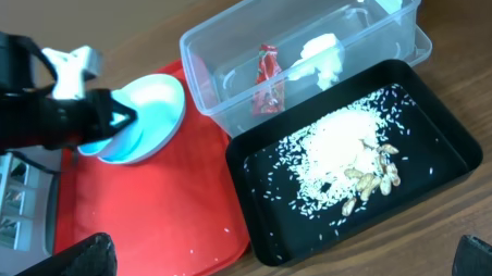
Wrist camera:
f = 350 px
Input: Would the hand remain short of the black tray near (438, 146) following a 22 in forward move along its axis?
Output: No
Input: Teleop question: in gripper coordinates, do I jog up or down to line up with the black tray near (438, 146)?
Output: Down
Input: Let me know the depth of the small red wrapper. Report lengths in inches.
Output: Around 18.1 in
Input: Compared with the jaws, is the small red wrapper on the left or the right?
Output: Left
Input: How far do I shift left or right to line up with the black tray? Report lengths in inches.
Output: 7.1 in right
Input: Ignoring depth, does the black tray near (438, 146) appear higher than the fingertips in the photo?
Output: Yes
